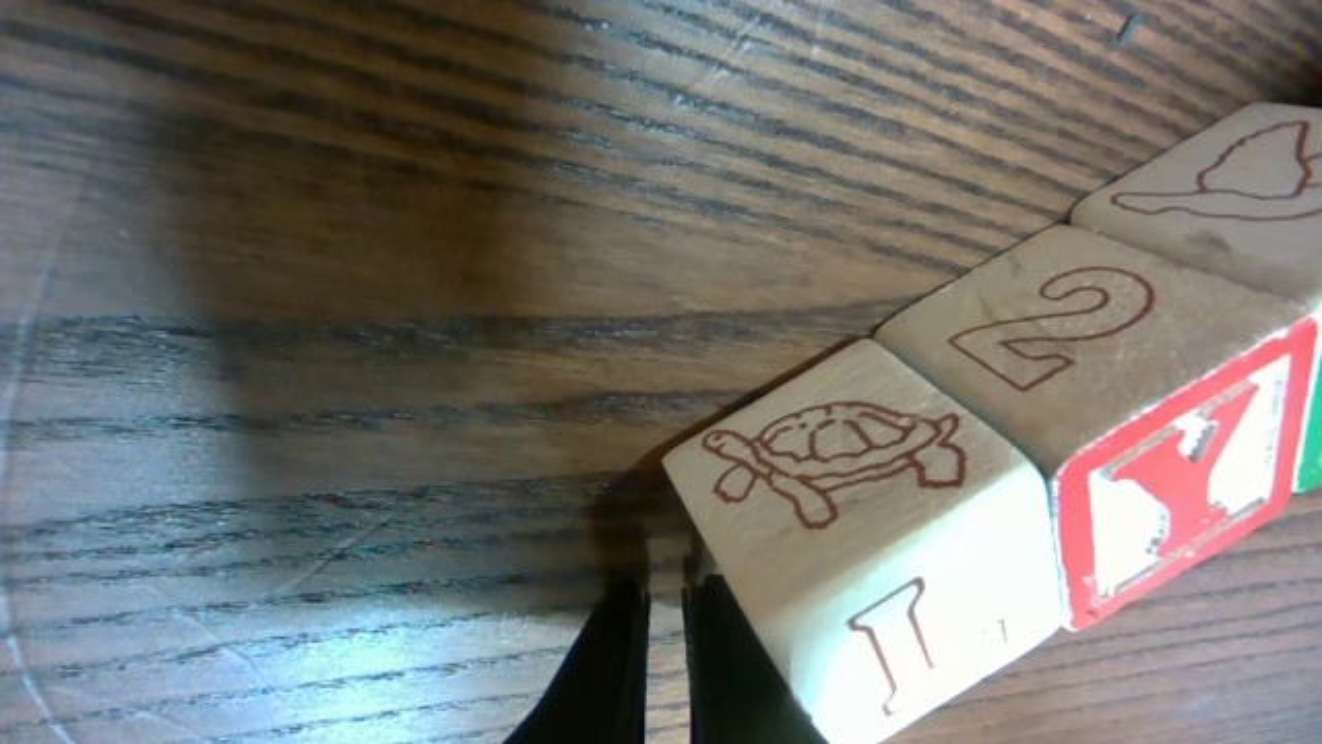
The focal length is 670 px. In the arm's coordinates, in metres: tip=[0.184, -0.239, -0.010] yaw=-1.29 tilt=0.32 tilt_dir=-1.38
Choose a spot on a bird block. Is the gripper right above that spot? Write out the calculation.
Bird block: pixel (1219, 207)
Where the gripper would land: (652, 598)
Gap right in the picture ≈ 0.065 m
Gap up in the picture ≈ 0.056 m
Picture right, in the arm's axes = (cos(yaw), sin(yaw)) = (cos(-1.29), sin(-1.29)) = (0.277, -0.961)
Picture up, in the arm's axes = (-sin(yaw), cos(yaw)) = (0.961, 0.277)
Move = gap right × picture right + gap up × picture up = 0.065 × (0.277, -0.961) + 0.056 × (0.961, 0.277) = (0.072, -0.047) m
New position = tip + move = (0.184, -0.239) + (0.072, -0.047) = (0.256, -0.286) m
Distance to move = √(0.072² + (-0.047)²) = 0.086 m
Lined up (within 0.02 m)? 0.086 ≥ 0.02, so no
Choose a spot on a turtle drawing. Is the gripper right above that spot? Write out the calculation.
Turtle drawing: pixel (847, 443)
Where the gripper would land: (652, 598)
Gap right in the picture ≈ 0.020 m
Gap up in the picture ≈ 0.032 m
Picture right, in the arm's axes = (cos(yaw), sin(yaw)) = (cos(-1.29), sin(-1.29)) = (0.277, -0.961)
Picture up, in the arm's axes = (-sin(yaw), cos(yaw)) = (0.961, 0.277)
Move = gap right × picture right + gap up × picture up = 0.020 × (0.277, -0.961) + 0.032 × (0.961, 0.277) = (0.036, -0.010) m
New position = tip + move = (0.184, -0.239) + (0.036, -0.010) = (0.220, -0.249) m
Distance to move = √(0.036² + (-0.010)²) = 0.037 m
Lined up (within 0.02 m)? 0.037 ≥ 0.02, so no
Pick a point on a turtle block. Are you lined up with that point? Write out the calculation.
Turtle block: pixel (864, 503)
Where the gripper would land: (652, 598)
Gap right in the picture ≈ 0.018 m
Gap up in the picture ≈ 0.029 m
Picture right, in the arm's axes = (cos(yaw), sin(yaw)) = (cos(-1.29), sin(-1.29)) = (0.277, -0.961)
Picture up, in the arm's axes = (-sin(yaw), cos(yaw)) = (0.961, 0.277)
Move = gap right × picture right + gap up × picture up = 0.018 × (0.277, -0.961) + 0.029 × (0.961, 0.277) = (0.033, -0.009) m
New position = tip + move = (0.184, -0.239) + (0.033, -0.009) = (0.217, -0.248) m
Distance to move = √(0.033² + (-0.009)²) = 0.034 m
Lined up (within 0.02 m)? 0.034 ≥ 0.02, so no
